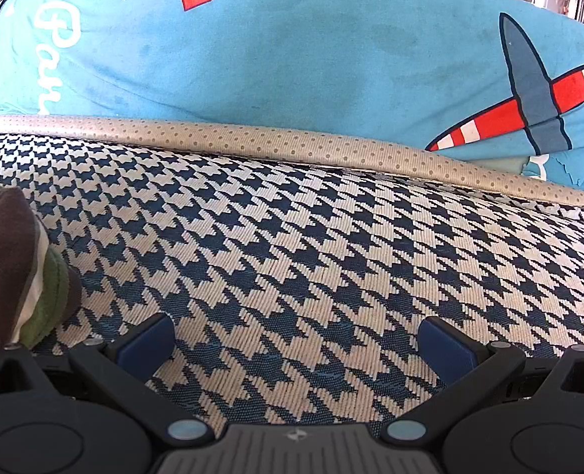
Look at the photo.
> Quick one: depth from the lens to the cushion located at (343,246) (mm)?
195 millimeters.
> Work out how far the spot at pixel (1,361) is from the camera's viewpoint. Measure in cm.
Close to 6.5 centimeters.
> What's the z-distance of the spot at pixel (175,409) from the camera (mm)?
62 millimeters from the camera.
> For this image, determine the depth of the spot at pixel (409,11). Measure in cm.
I'd say 24.8 centimeters.
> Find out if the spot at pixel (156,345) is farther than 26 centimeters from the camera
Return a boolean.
false
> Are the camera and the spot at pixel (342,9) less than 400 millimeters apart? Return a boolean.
true
